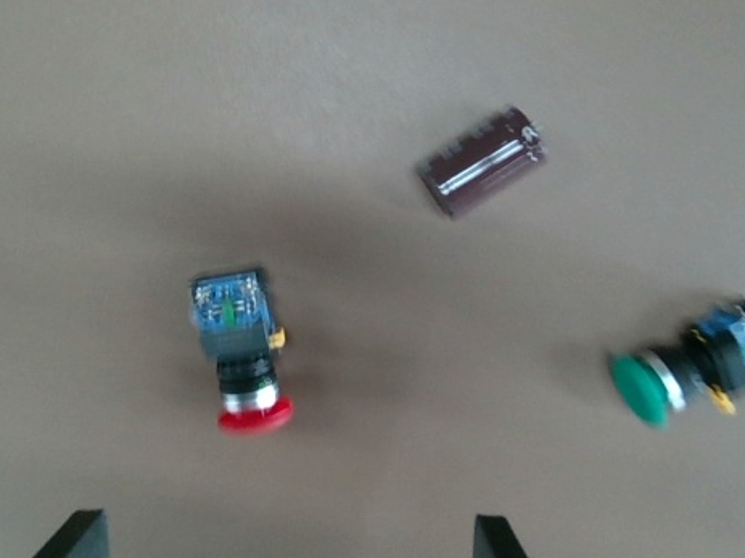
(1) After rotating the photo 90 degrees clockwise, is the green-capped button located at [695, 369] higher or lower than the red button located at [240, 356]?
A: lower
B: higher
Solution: A
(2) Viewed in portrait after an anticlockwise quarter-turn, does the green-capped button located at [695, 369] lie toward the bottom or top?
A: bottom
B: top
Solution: B
